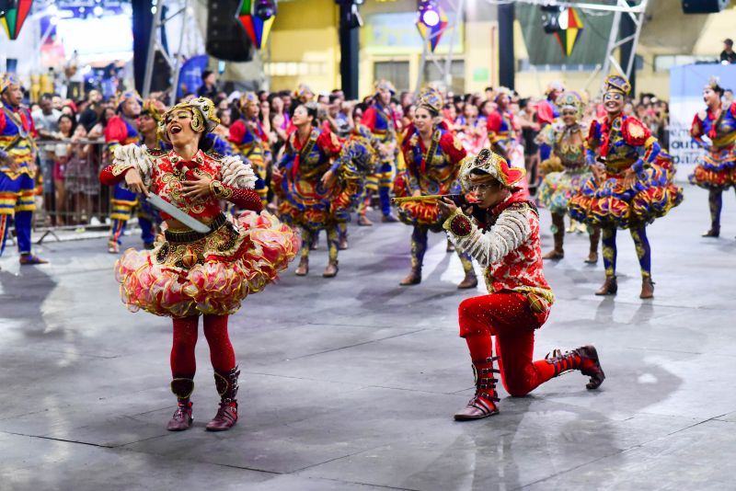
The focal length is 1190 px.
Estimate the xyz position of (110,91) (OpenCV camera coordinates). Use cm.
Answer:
(-619, -371, 2872)

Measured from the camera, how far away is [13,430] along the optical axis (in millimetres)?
6363

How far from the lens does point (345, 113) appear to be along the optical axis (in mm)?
20000

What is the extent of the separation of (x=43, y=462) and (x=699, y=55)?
102ft

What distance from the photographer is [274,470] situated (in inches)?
218

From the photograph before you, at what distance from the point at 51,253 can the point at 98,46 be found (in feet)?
59.2

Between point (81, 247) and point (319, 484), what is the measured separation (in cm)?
1054

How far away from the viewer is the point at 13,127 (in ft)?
41.7

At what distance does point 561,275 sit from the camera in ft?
39.7

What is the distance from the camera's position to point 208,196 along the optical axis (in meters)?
6.34

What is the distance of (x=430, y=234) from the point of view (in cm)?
1644

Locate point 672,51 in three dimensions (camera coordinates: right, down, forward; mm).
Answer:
(8783, -5620, 34469)

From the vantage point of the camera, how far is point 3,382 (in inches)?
300

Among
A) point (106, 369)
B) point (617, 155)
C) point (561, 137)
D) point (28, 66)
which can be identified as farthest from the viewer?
point (28, 66)

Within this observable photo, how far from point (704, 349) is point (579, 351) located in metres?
1.65

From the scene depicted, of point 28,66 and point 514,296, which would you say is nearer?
point 514,296

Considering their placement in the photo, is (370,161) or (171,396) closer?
(171,396)

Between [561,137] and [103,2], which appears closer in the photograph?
[561,137]

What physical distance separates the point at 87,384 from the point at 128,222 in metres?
10.4

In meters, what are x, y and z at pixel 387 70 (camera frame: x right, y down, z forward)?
(0.63, -5.59, 38.06)

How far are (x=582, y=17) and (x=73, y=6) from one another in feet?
45.5

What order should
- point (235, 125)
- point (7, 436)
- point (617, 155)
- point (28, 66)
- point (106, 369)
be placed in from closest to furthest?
1. point (7, 436)
2. point (106, 369)
3. point (617, 155)
4. point (235, 125)
5. point (28, 66)

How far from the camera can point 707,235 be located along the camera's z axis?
15.3m
